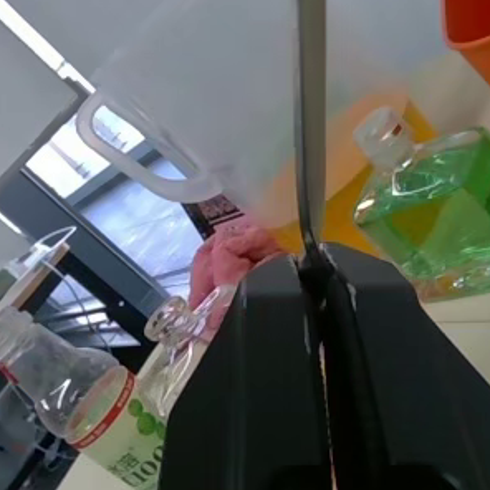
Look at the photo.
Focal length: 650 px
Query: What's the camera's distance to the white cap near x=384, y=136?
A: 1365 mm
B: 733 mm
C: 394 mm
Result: C
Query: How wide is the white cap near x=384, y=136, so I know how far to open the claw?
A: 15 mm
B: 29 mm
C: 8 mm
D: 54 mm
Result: B
